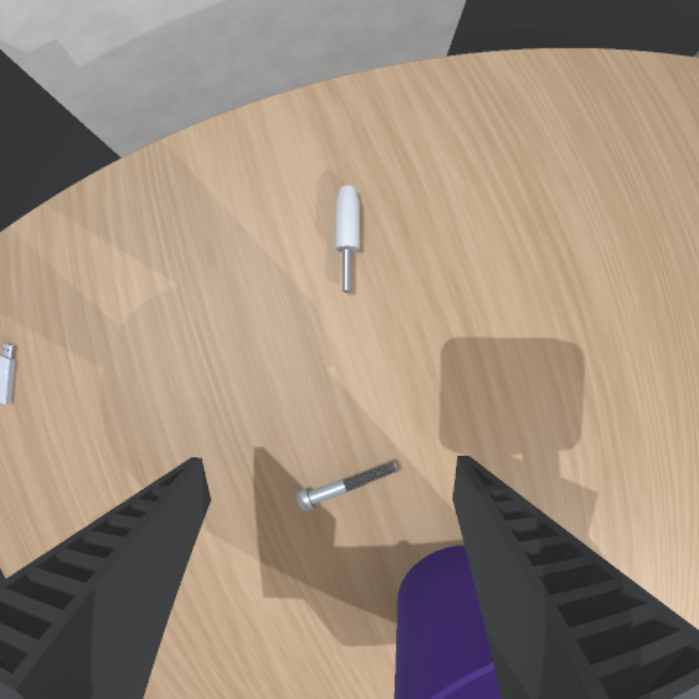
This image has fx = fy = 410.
To aim the arm at the cup @ (441, 632), jog it 3.6 centimetres right and 3.8 centimetres down.
To aim the arm at the plug @ (5, 374), jog it 17.3 centimetres left and 2.0 centimetres up.
To aim the arm at the bolt @ (341, 487), jog it 0.3 centimetres right and 2.2 centimetres down.
To aim the arm at the plug @ (347, 230), jog it 0.6 centimetres right and 7.8 centimetres up.
To aim the arm at pixel (644, 302), jog it 15.8 centimetres right and 5.2 centimetres up.
